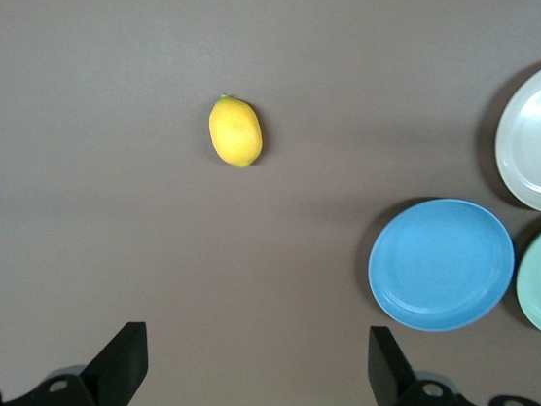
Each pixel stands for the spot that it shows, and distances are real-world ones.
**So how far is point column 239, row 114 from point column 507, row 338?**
0.516 m

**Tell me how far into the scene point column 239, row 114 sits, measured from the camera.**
0.455 m

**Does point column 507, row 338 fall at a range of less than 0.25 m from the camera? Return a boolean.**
False

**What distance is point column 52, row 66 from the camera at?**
0.506 m

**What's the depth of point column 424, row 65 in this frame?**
0.469 m

